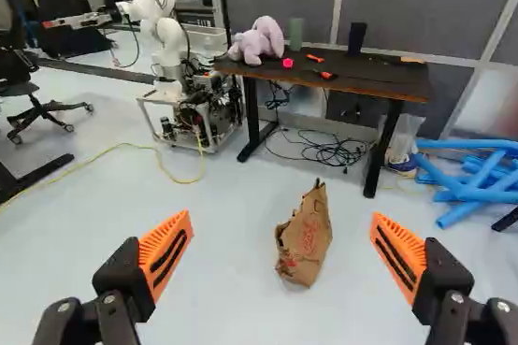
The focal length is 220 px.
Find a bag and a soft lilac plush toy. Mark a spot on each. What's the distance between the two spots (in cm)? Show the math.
Bag: at (303, 238), depth ≈ 89.4 cm
Soft lilac plush toy: at (264, 39), depth ≈ 111.1 cm
Difference in the image plane ≈ 94.7 cm
Depth difference = 111.1 - 89.4 = 21.7 cm
Straight-line distance = √(difference in the image plane² + depth difference²) = √(94.7² + 21.7²) = 97.2 cm
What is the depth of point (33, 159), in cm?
158.6
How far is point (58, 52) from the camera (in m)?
3.447
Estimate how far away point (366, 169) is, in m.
1.494
